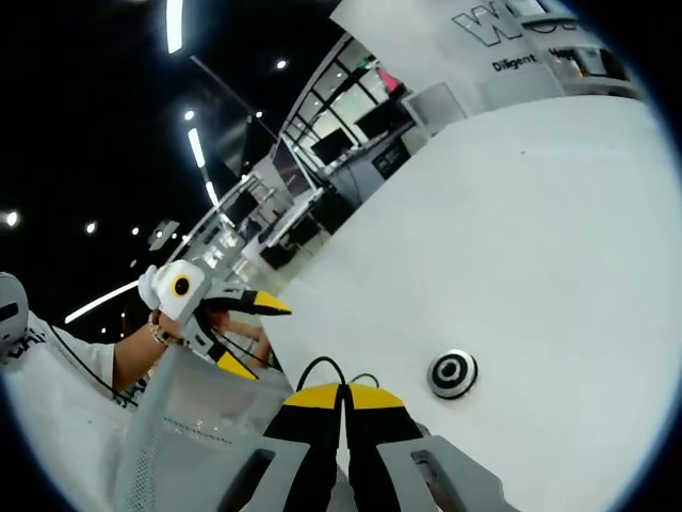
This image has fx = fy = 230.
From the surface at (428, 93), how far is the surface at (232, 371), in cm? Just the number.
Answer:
187.2
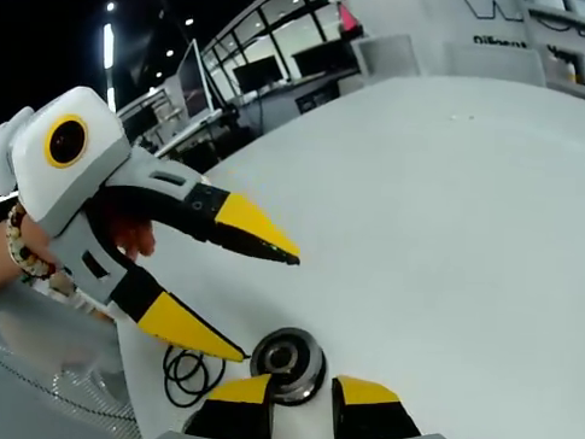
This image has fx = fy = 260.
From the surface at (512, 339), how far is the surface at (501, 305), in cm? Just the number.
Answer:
2.4
